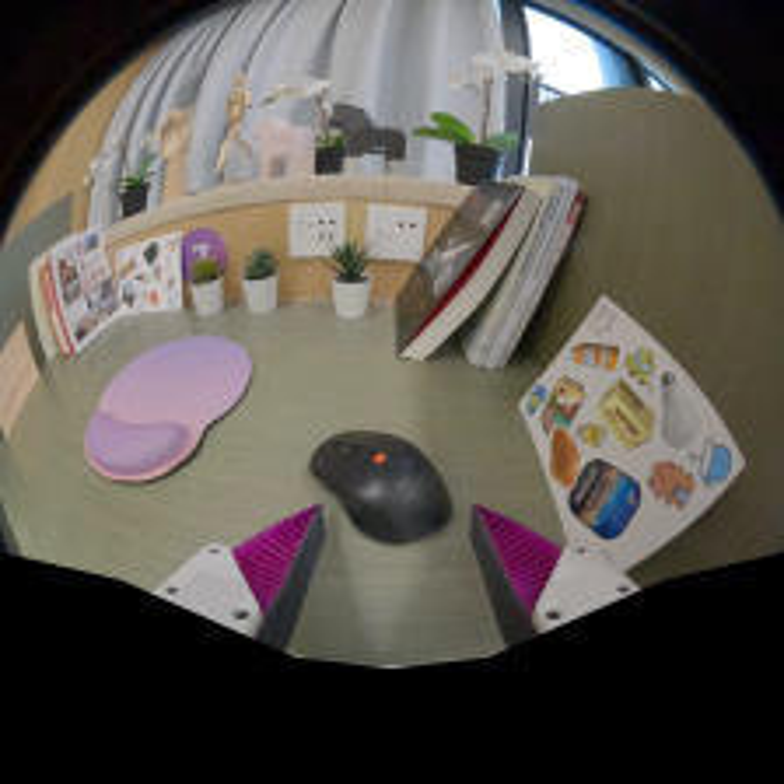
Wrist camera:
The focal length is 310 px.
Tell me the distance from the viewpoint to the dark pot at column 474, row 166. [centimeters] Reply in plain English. The depth at the dark pot at column 474, row 166 is 37.6 cm.
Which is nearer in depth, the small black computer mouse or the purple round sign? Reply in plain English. Of the purple round sign and the small black computer mouse, the one nearer the lens is the small black computer mouse.
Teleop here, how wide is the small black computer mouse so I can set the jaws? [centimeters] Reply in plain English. The real width of the small black computer mouse is roughly 6.3 cm.
